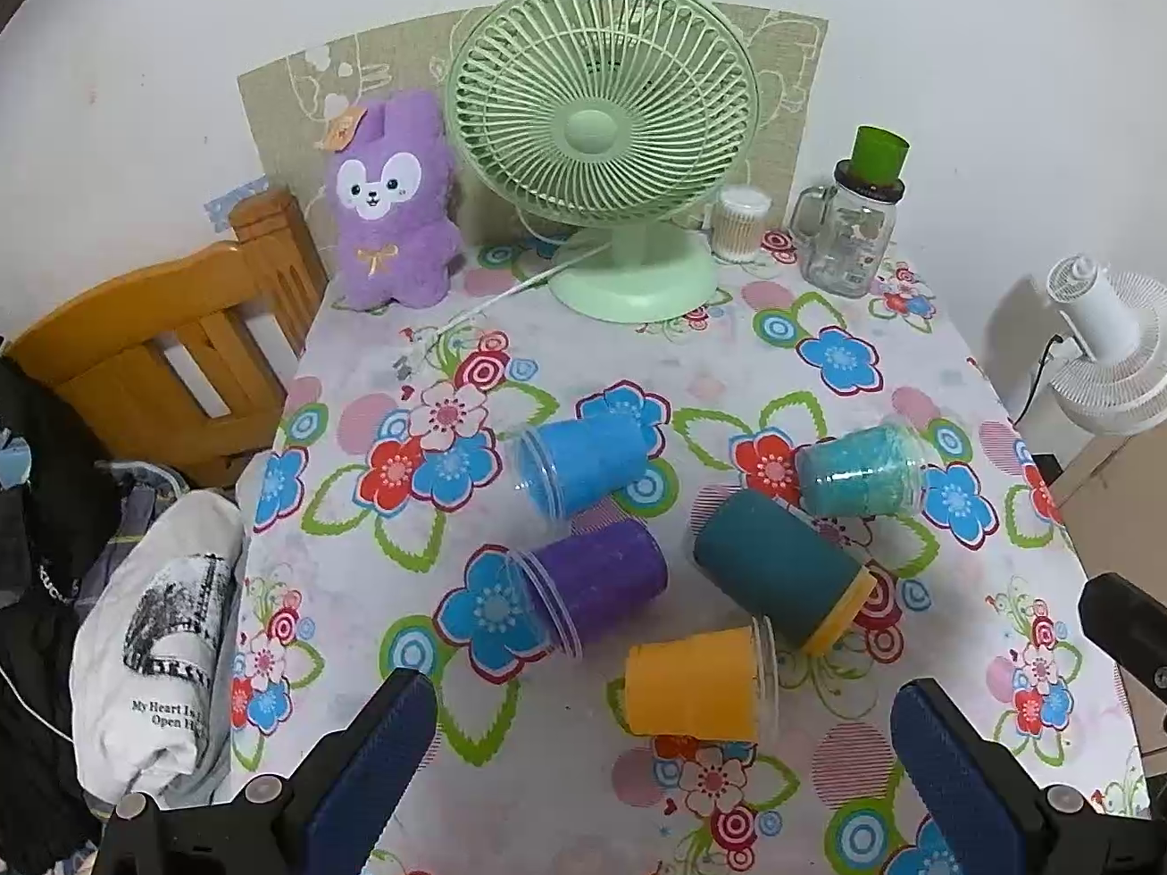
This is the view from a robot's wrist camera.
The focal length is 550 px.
(1) If the gripper always grabs whichever remaining object is closest to the camera, would it grab the cotton-swab jar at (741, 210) earlier than the purple cup at (582, 585)?
Solution: No
(2) If a fog effect that thickens with distance were added to this image, which of the cotton-swab jar or the purple cup at (582, 585) would look more washed out?
Solution: The cotton-swab jar
